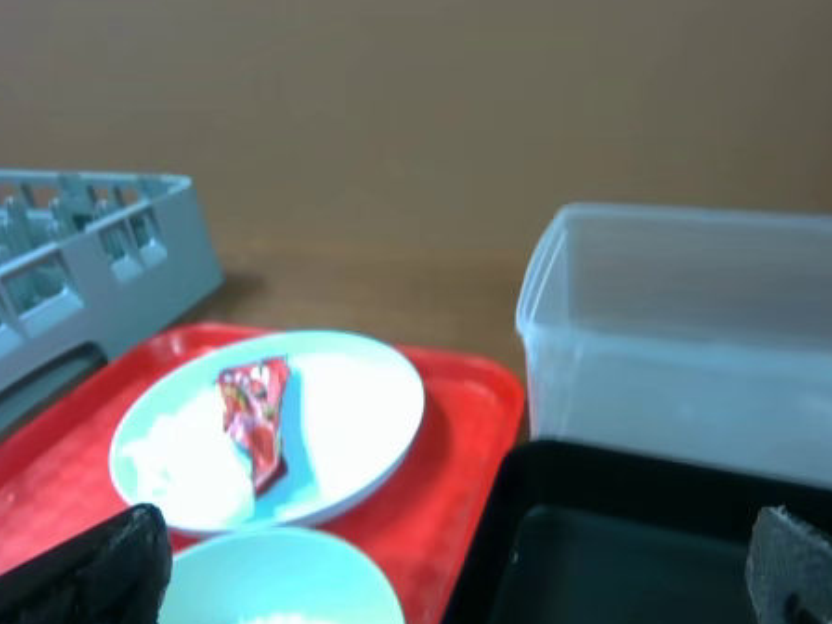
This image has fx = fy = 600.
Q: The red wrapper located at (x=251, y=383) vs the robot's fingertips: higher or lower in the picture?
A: Higher.
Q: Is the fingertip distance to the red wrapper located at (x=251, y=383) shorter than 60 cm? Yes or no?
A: Yes.
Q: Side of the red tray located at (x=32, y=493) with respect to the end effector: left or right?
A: Left.
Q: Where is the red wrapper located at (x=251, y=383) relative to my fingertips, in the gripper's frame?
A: 0.142 m left / 0.141 m down / 0.279 m forward.
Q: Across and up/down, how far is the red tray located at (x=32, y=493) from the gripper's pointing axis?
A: 0.247 m left / 0.166 m down.
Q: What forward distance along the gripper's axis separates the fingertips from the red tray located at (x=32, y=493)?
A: ~0.197 m.
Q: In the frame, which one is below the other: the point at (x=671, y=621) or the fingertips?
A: The point at (x=671, y=621).
